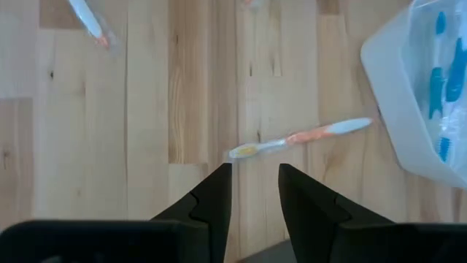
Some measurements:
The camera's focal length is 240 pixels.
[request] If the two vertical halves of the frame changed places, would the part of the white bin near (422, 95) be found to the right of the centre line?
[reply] no
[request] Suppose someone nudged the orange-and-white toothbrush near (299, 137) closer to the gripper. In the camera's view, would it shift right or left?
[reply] left
